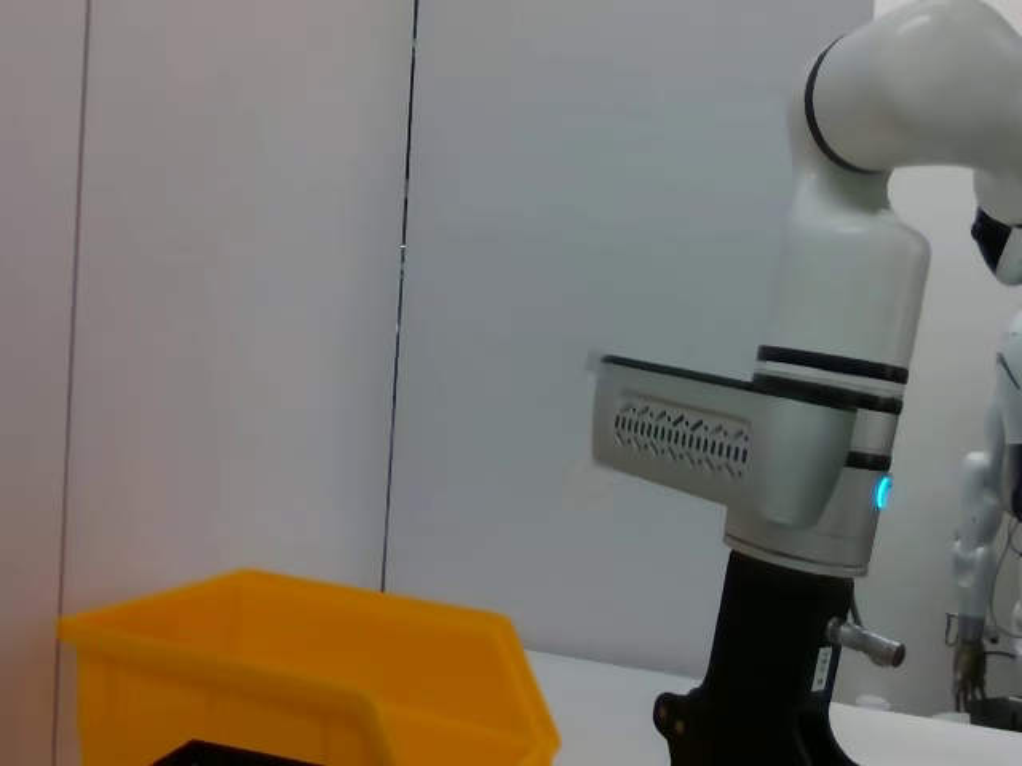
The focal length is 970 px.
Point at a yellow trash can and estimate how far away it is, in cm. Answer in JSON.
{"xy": [406, 702], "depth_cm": 54.1}
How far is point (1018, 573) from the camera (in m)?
2.176
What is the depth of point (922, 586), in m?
2.415
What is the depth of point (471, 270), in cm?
88.4
